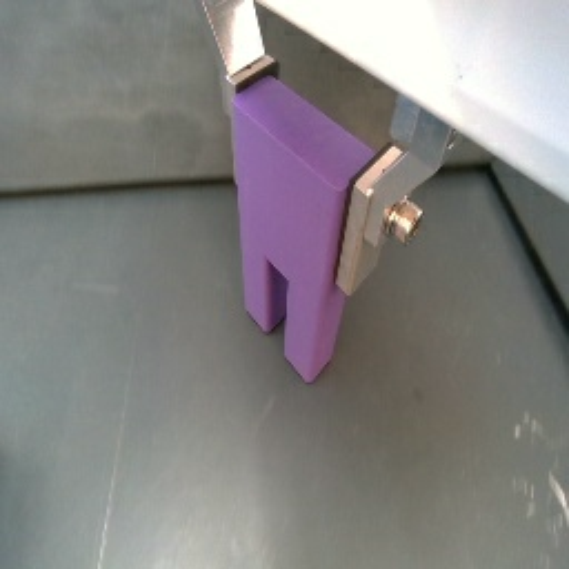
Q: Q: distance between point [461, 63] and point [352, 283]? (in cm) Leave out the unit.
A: 7
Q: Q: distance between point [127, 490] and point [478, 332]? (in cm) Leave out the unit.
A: 20
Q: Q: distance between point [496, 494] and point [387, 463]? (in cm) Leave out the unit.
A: 5
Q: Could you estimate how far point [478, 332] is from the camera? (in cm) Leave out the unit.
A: 20
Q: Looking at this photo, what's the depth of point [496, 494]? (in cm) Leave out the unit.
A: 16
